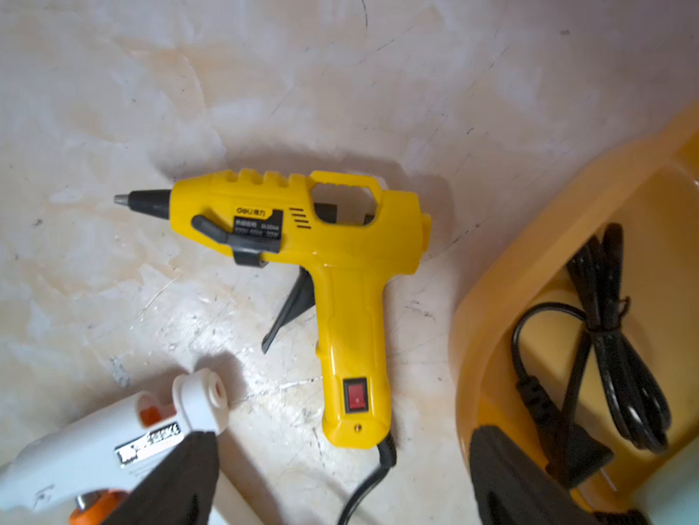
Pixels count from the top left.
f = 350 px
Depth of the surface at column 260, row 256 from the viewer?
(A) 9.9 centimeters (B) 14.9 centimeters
B
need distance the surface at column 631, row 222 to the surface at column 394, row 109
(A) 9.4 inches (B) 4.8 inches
B
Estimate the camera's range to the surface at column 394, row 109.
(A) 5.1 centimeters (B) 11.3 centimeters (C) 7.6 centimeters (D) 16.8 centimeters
D
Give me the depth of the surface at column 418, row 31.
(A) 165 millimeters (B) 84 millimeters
A
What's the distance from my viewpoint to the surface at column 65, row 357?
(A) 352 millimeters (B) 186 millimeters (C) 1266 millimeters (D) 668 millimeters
B
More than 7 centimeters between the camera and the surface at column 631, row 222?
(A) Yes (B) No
A
